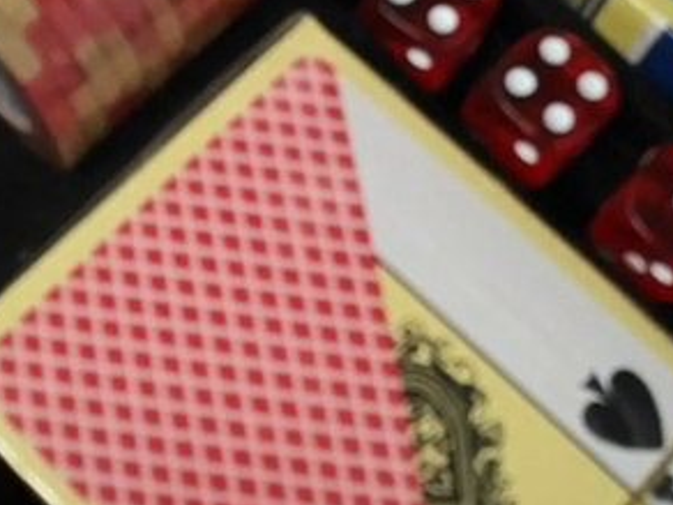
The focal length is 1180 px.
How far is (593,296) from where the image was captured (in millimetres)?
139

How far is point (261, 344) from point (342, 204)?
0.02m

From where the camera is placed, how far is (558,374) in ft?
0.45

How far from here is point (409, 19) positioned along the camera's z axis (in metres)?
0.15

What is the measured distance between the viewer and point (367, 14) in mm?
154

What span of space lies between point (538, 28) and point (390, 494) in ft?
0.22

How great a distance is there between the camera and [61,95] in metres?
0.13

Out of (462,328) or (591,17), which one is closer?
(462,328)

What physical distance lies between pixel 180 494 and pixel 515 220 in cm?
5.1

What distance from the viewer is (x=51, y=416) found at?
12.8 cm

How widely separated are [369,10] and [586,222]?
0.04 m

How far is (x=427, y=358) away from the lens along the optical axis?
5.31 inches

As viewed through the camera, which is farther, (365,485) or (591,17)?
(591,17)

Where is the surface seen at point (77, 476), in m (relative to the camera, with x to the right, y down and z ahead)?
(-0.028, 0.025, 0.127)

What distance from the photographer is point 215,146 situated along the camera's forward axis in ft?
0.46

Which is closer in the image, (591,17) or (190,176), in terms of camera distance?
(190,176)

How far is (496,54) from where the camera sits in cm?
16.3

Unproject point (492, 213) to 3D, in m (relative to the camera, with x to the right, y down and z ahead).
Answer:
(0.019, -0.005, 0.141)

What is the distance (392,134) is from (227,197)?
22 millimetres

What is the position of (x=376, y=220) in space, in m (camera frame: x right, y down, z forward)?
(0.005, -0.004, 0.139)

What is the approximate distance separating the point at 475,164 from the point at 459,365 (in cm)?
2.5
